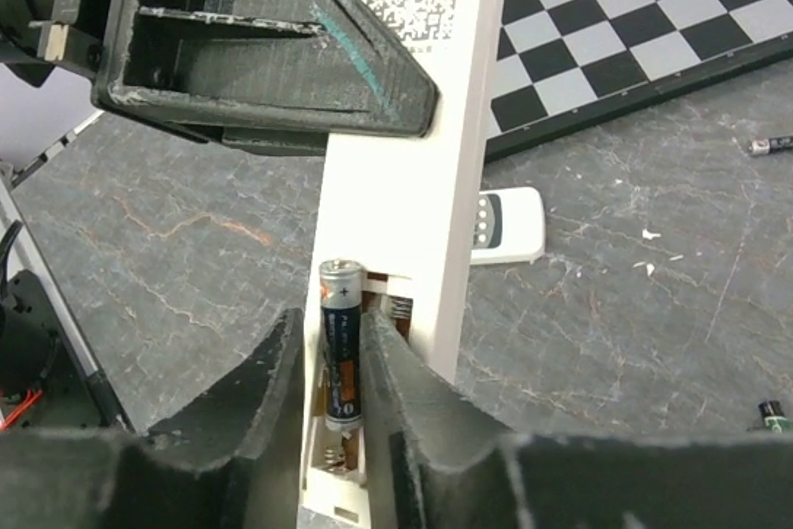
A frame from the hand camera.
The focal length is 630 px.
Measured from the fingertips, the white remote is 301 millimeters away.
